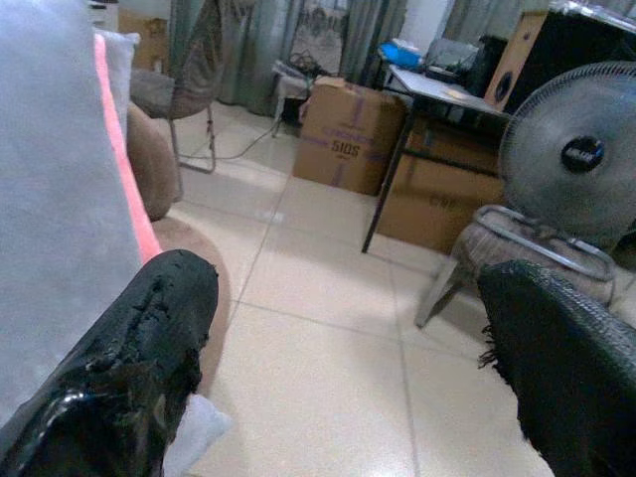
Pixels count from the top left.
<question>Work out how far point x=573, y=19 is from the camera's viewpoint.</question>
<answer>about 47.8 inches</answer>
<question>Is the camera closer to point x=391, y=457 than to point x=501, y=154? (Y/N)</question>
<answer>Y</answer>
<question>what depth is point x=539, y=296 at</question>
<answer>about 3.1 inches</answer>
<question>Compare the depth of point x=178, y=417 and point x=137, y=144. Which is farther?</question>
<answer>point x=137, y=144</answer>
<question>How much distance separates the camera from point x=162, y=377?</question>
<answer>about 2.6 inches</answer>
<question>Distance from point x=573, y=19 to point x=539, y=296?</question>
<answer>about 59.4 inches</answer>
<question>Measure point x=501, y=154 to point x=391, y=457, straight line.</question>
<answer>about 35.6 inches</answer>
